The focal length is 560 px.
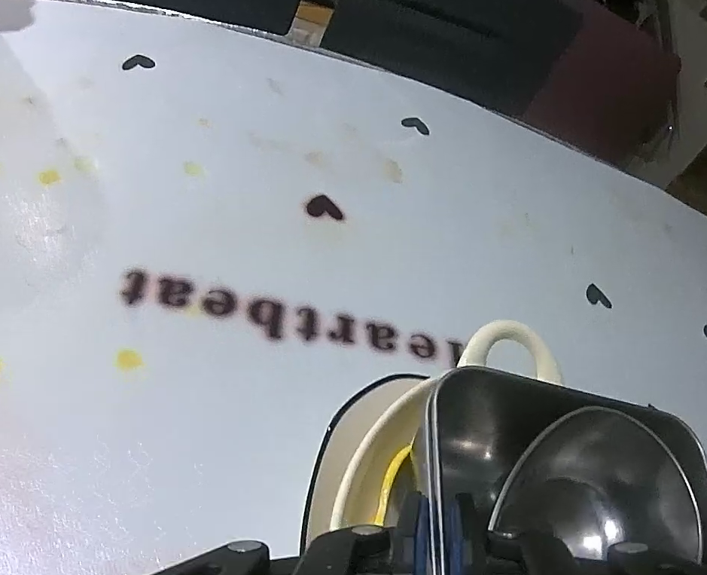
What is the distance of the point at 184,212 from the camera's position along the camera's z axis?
0.354 m

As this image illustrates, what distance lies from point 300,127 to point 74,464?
0.323 metres

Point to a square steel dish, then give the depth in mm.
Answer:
[482, 428], 182 mm

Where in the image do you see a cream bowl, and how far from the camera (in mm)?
[361, 466], 185 mm

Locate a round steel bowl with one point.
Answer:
[602,496]

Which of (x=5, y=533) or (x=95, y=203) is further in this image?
(x=95, y=203)

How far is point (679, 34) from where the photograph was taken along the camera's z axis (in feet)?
5.901

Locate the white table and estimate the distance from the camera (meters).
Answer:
(143, 247), 0.324 meters

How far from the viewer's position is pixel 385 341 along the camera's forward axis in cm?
33.6

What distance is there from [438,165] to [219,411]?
1.020ft

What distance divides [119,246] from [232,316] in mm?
86

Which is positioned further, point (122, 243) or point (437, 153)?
point (437, 153)

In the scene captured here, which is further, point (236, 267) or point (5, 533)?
point (236, 267)

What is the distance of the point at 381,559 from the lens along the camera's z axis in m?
0.103

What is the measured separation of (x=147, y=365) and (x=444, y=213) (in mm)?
263

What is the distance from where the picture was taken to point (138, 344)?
0.282m

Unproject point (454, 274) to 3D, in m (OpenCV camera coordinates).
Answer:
(0.072, -0.010, 0.398)

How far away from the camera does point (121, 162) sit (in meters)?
0.367

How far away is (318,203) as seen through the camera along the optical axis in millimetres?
400

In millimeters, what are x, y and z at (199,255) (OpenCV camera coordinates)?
(-94, -21, 335)

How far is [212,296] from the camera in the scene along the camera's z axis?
318mm
